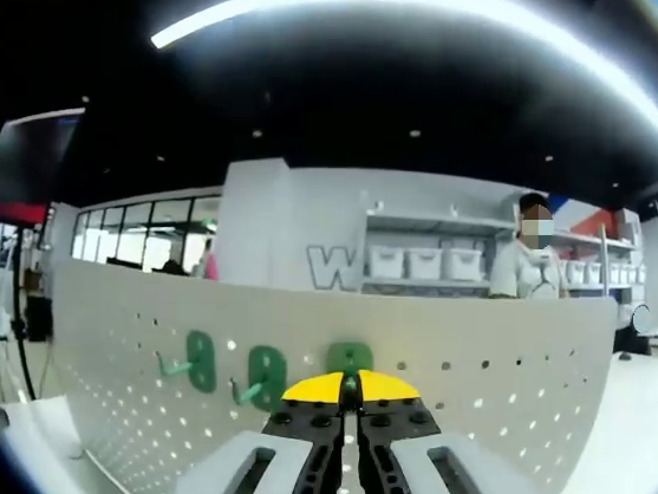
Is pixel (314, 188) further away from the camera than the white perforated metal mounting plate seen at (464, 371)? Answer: Yes
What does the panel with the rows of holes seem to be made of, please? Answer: Painted metal, it seems.
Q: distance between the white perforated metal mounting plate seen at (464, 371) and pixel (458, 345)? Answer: 1.7 cm
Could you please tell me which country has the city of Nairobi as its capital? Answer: Nairobi is the capital of Kenya.
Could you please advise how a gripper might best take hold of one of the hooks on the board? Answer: Grip its protruding peg gently.
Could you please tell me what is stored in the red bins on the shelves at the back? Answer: Those bins are white, and their contents aren't visible.
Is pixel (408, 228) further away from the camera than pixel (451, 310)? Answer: Yes
